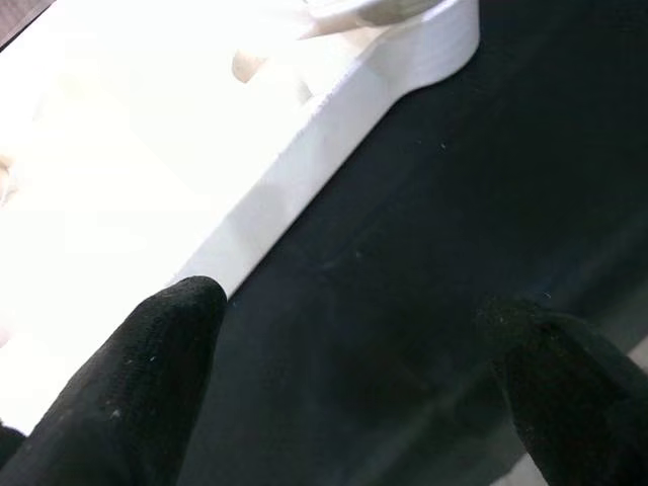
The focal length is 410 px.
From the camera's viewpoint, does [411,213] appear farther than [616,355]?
Yes

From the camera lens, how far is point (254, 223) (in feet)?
0.621

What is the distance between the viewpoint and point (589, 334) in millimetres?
74

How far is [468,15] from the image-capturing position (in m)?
0.186

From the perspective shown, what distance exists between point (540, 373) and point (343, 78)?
0.155 metres

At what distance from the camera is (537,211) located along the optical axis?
17.6 centimetres

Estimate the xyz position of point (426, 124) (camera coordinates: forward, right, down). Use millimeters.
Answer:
(206, 51, -59)

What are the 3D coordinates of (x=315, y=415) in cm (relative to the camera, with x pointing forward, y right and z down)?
(18.5, -0.5, 7.7)

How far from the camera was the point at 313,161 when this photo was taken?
193 millimetres

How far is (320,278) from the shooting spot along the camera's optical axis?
0.202 metres

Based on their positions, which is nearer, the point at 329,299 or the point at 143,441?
the point at 143,441

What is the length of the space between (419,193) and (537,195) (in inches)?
1.98

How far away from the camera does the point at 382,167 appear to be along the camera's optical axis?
0.207 meters

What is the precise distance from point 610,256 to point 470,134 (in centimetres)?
8.0

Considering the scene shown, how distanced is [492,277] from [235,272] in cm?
11.5

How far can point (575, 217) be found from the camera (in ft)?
0.557

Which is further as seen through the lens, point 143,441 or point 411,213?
point 411,213

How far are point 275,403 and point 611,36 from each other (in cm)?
22.8

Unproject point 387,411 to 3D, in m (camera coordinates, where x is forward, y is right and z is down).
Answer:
(0.175, 0.026, 0.072)

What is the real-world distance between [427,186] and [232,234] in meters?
0.093

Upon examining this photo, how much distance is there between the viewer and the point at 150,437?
0.063 m
